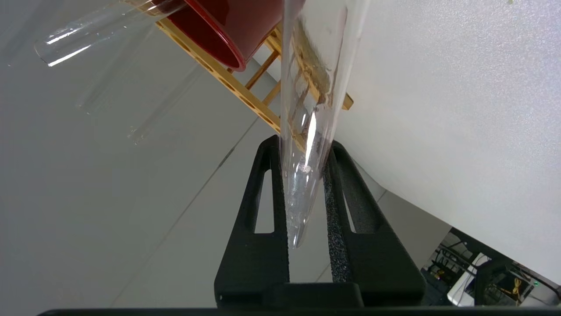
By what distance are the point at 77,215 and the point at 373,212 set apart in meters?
0.556

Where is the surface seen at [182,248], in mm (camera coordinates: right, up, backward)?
(-195, -189, -579)

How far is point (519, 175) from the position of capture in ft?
0.782

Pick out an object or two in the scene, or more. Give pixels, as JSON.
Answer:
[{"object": "empty clear test tube", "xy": [307, 175]}]

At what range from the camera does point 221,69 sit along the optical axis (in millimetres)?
275

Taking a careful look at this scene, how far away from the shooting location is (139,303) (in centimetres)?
58.1

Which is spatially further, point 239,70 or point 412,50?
point 412,50

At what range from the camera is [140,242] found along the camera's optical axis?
21.39 inches

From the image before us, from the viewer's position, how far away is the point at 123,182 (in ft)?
1.632

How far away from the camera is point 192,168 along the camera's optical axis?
53.8 centimetres

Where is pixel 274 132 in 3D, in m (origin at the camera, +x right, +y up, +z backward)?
(-0.007, 0.048, -0.587)

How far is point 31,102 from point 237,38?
0.440 metres

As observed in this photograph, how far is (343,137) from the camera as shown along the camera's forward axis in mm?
569

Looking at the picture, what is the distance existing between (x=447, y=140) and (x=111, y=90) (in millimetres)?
468

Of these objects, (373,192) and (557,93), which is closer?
(557,93)

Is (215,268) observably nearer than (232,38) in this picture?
No

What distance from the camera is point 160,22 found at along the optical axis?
0.248 meters

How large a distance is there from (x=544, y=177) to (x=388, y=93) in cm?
13.8
